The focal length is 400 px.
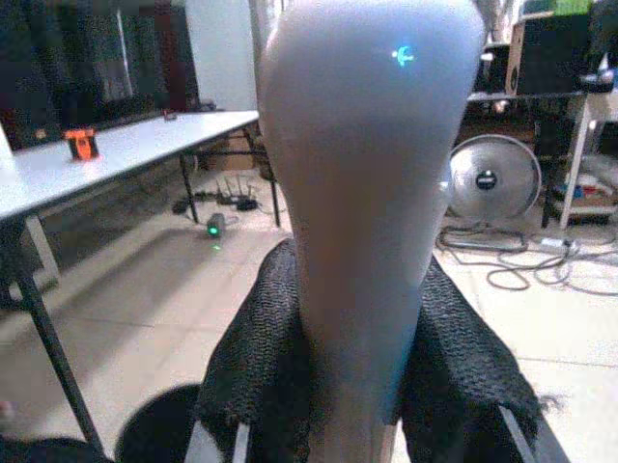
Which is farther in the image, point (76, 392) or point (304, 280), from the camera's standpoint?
point (76, 392)

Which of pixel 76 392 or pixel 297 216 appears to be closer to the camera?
pixel 297 216

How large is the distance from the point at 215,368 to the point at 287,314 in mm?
14

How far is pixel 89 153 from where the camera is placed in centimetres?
114.7

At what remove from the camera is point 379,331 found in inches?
2.25

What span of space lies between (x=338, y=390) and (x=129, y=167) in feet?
3.576

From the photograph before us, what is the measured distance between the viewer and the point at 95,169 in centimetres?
102.6

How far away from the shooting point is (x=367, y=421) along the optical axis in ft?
0.223

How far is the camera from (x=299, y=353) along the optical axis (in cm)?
6.2

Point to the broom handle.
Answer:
[372,175]

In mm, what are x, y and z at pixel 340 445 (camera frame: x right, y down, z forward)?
(5, 39, 73)

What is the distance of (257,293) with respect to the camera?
0.069 m

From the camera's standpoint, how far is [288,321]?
63 millimetres

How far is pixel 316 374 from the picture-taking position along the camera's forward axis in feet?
0.212

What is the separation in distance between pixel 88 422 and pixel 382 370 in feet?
3.771

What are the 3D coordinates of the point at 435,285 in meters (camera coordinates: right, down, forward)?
(0.022, 0.009, 0.070)

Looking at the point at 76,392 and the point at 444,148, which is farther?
the point at 76,392

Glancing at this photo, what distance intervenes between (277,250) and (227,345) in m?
0.024
